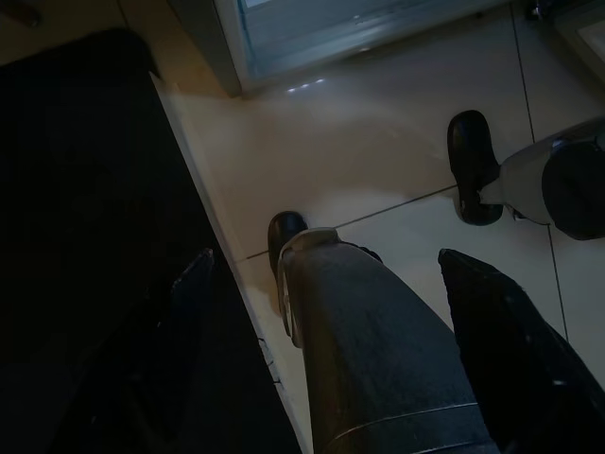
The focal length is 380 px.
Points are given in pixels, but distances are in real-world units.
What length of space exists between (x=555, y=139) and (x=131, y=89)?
1.778 feet

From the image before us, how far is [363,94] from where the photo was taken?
1.935 ft

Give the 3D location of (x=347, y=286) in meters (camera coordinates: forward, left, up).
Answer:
(0.192, -0.022, -0.031)

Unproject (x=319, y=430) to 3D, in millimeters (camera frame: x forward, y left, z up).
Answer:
(131, -5, -72)

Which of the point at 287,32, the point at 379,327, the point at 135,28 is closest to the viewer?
the point at 379,327

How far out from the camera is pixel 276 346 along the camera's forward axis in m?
0.646

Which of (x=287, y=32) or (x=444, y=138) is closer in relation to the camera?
(x=287, y=32)

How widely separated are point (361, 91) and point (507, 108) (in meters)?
0.246

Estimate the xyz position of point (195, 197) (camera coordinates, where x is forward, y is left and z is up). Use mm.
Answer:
(584, 170, 45)

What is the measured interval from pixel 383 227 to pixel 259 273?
0.723 feet

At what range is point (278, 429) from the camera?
0.667m

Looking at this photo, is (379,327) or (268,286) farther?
(268,286)

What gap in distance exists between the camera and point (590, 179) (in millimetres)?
309

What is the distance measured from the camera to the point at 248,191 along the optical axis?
0.598m

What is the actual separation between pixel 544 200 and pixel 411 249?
0.294m

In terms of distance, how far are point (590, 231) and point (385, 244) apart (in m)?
0.338

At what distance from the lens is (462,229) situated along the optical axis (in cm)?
64.9

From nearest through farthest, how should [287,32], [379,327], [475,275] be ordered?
[475,275]
[379,327]
[287,32]

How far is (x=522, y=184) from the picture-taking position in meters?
0.413

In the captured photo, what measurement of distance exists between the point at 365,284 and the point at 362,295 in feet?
0.040

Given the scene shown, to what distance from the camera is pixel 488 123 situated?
2.030 feet

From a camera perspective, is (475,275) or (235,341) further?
(235,341)

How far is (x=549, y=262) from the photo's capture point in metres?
0.672
